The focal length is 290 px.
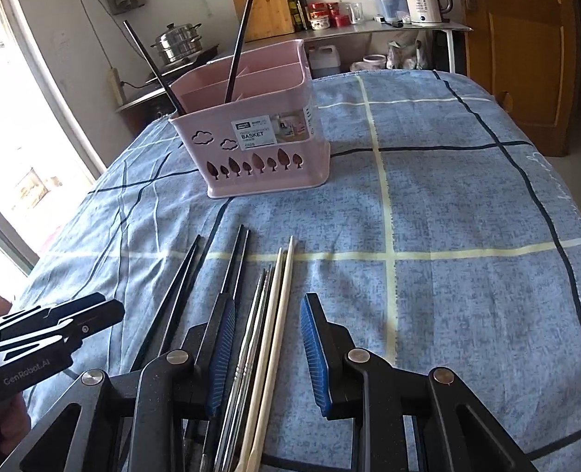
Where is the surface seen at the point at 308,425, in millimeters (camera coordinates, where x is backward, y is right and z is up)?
(-143, 13, -113)

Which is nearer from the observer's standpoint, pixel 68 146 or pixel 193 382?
pixel 193 382

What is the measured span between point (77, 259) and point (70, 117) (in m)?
1.271

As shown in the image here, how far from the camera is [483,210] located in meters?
0.213

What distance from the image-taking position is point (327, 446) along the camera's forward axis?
130 mm

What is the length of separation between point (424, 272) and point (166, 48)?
5.203 feet

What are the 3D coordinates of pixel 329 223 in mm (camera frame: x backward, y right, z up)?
(-252, 35, 11)

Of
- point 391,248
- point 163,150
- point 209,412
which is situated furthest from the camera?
point 163,150

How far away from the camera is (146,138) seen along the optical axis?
22.85 inches

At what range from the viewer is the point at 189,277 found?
9.79 inches

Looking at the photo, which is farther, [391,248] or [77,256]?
[77,256]

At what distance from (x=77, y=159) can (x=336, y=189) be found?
1.570 m

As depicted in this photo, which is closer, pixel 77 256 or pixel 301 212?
pixel 301 212

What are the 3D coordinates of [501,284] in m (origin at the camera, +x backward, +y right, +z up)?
(-0.166, 0.157, -0.036)

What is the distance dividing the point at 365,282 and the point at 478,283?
0.087m

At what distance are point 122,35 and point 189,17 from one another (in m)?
0.437

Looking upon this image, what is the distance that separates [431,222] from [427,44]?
1465mm

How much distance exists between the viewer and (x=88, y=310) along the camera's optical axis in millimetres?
161

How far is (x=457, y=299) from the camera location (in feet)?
0.564

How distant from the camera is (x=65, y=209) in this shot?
2237 millimetres

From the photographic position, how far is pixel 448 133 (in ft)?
0.998

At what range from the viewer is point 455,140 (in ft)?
0.952

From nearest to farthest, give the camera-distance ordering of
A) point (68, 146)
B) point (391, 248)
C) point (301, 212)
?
point (391, 248)
point (301, 212)
point (68, 146)
